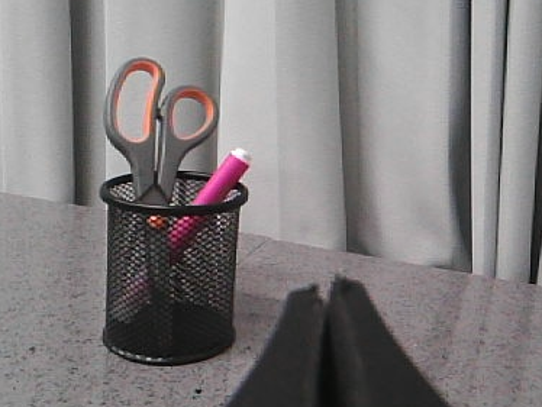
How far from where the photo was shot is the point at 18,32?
0.704 meters

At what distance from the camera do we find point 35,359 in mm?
436

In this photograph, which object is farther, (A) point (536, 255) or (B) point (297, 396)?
(A) point (536, 255)

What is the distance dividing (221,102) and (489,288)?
0.983 feet

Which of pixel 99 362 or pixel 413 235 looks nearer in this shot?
pixel 99 362

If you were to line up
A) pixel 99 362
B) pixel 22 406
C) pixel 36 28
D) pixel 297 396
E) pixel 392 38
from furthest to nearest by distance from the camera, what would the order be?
pixel 36 28 → pixel 392 38 → pixel 99 362 → pixel 22 406 → pixel 297 396

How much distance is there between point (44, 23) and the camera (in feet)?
2.311

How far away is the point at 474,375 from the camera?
441mm

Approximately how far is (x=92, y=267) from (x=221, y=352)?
17.3cm

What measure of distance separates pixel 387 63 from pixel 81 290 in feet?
1.071

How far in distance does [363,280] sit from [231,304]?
6.07 inches

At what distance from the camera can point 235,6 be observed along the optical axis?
648 millimetres

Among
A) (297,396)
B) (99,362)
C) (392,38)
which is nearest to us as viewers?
(297,396)

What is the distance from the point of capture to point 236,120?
67.4cm

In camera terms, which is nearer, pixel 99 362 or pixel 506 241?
pixel 99 362

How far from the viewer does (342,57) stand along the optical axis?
64.3 cm

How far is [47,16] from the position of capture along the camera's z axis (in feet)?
2.310

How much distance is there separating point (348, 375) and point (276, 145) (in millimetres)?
575

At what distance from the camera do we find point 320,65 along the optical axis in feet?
2.069

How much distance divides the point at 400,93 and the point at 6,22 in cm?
38.7

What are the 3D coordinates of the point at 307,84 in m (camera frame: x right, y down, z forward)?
(0.033, -0.107, 0.632)

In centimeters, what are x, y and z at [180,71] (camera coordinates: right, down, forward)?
(-8.8, -12.9, 69.3)

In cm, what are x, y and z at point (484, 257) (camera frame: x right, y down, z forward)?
(19.2, 4.8, 63.0)
